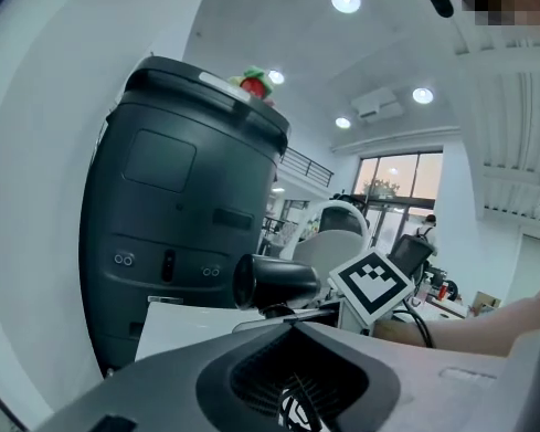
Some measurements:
<question>Between the spot at 184,238 and the spot at 424,252, which is at greater depth?</question>
<answer>The spot at 424,252</answer>
<question>Any tall dark grey drum in view? Yes or no?</question>
<answer>Yes</answer>
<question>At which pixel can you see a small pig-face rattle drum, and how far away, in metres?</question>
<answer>Not visible</answer>
